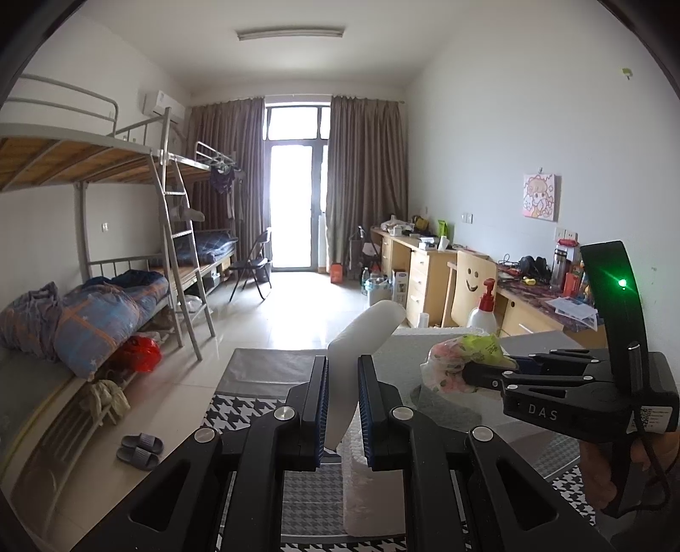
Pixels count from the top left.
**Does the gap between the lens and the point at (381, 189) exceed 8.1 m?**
no

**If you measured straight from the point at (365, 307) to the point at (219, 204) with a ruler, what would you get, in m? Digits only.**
2.51

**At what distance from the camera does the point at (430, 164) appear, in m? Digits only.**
2.75

